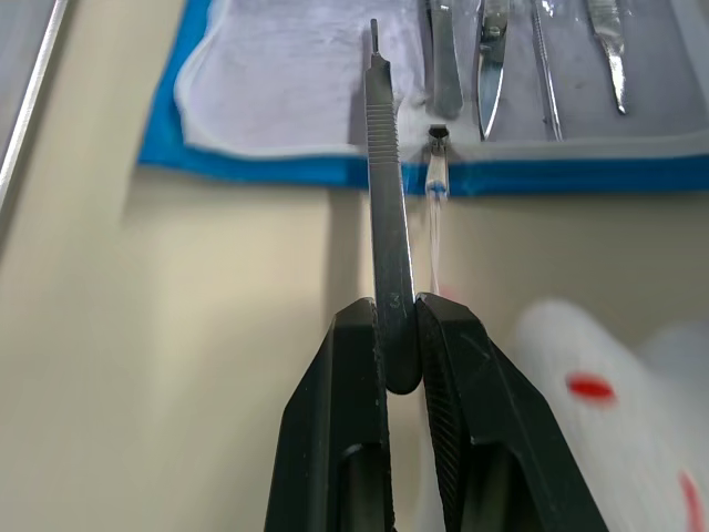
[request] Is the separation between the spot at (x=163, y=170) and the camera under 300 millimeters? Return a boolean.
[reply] true
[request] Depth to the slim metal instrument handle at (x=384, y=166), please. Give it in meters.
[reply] about 0.117 meters
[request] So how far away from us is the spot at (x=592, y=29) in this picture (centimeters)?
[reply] about 15.8 centimeters
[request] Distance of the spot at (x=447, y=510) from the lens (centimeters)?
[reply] about 7.0 centimeters
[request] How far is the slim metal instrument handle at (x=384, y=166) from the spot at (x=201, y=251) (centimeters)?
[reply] about 6.3 centimeters
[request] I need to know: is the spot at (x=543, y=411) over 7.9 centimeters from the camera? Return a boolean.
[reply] false
